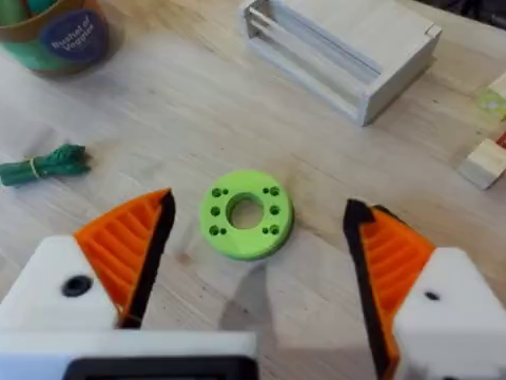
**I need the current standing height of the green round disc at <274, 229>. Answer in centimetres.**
2.1

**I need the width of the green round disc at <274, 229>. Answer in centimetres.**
8.8

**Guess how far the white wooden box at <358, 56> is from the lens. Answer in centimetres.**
38.3

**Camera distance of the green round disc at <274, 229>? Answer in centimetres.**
36.3

